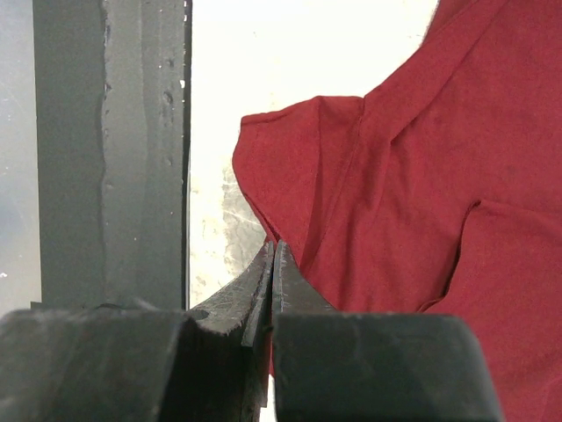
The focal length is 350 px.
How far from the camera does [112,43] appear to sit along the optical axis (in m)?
0.271

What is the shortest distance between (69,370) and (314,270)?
26.1 cm

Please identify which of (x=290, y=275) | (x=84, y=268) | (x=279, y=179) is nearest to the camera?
(x=290, y=275)

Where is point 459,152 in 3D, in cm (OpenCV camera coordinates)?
(14.4, -4.7, 28.7)

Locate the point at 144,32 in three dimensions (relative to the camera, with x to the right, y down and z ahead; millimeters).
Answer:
(-114, -140, 272)

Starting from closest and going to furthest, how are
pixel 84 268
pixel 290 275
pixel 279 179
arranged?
pixel 290 275
pixel 279 179
pixel 84 268

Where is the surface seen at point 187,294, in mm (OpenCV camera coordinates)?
(-84, 71, 287)

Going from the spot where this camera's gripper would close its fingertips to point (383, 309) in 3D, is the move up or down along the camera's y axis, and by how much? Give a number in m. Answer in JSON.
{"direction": "down", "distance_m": 0.067}

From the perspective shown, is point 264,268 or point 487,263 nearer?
point 264,268

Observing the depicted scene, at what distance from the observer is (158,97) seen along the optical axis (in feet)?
0.908

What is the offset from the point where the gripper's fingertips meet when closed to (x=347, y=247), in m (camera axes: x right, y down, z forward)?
(0.055, 0.013, 0.139)

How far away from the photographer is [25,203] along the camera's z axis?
27.6cm

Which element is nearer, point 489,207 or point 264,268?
point 264,268

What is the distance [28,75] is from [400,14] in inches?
11.96

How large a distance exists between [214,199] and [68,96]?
0.462ft

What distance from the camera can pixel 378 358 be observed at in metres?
0.031

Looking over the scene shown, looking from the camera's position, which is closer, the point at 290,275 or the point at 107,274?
the point at 290,275

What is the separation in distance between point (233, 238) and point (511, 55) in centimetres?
27.6

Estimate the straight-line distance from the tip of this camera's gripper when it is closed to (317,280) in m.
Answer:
0.147

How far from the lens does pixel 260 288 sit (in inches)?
3.71

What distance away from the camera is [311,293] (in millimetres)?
91

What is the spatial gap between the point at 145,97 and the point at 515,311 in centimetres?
35.9

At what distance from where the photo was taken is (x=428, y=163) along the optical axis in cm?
28.8

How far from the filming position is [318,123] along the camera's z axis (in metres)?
0.272

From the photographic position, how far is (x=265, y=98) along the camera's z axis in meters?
0.281

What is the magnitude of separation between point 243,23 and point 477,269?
281mm

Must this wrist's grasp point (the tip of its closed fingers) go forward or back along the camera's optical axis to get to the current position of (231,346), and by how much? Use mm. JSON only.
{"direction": "back", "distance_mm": 104}
